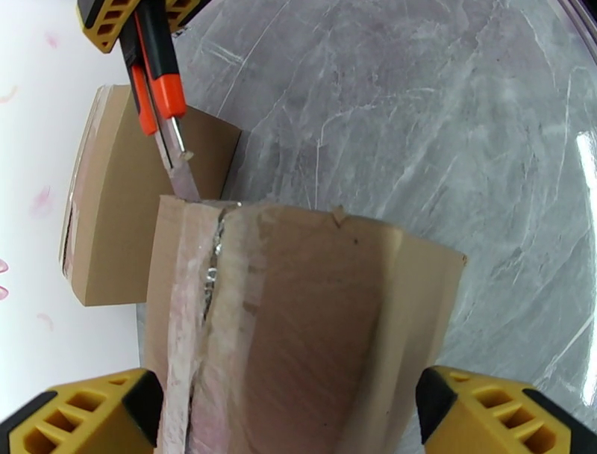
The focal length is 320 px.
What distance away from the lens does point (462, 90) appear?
214 mm

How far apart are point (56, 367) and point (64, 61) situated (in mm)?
573

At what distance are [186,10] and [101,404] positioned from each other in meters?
0.181

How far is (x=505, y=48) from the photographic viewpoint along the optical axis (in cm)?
18.5

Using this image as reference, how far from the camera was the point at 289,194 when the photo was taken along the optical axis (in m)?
0.320

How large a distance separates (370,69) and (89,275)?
1.152 feet

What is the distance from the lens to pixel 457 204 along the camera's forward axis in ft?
0.707

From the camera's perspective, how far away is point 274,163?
337 millimetres

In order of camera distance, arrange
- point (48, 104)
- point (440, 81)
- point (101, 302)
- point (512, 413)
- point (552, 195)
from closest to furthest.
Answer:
point (512, 413) → point (552, 195) → point (440, 81) → point (101, 302) → point (48, 104)

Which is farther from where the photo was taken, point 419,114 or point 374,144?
point 374,144

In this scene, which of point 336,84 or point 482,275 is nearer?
point 482,275

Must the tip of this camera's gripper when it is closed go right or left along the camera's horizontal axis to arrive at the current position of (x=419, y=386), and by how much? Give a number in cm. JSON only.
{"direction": "right", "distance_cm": 4.1}

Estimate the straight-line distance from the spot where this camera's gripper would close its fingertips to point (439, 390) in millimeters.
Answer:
44

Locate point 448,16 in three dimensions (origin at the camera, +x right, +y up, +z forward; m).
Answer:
(0.154, 0.213, 0.219)

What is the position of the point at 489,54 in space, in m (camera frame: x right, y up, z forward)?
(0.174, 0.157, 0.195)

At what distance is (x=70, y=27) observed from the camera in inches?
15.91

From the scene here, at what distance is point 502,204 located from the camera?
0.193 metres

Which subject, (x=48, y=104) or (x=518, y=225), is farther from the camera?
(x=48, y=104)

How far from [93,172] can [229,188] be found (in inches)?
6.65

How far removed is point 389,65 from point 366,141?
84 millimetres

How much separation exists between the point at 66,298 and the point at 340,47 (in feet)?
1.820

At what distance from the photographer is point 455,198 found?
8.54 inches

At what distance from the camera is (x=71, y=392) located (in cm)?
6.2

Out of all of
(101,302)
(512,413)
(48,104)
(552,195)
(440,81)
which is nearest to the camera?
(512,413)

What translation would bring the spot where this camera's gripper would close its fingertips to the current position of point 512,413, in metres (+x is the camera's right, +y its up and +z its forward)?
(0.057, 0.000, -0.034)

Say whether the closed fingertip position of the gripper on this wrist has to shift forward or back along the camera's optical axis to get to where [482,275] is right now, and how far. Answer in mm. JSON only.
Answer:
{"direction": "forward", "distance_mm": 108}

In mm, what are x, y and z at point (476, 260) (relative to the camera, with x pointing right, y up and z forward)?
(137, -20, 203)
